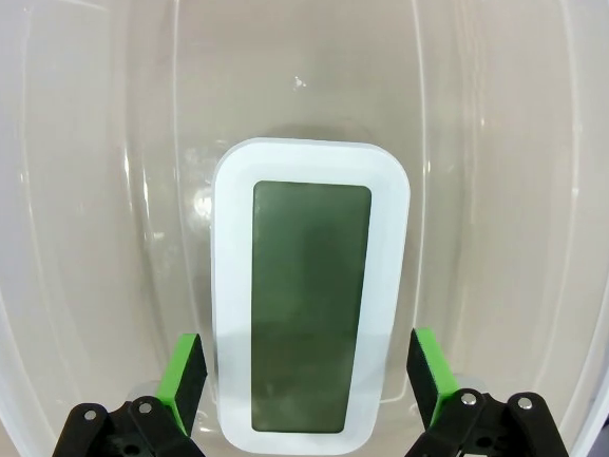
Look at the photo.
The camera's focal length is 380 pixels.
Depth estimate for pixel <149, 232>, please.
0.187m
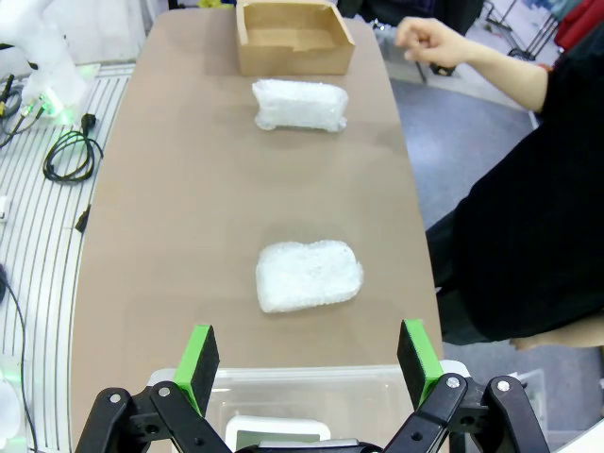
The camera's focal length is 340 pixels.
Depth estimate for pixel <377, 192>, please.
0.618m
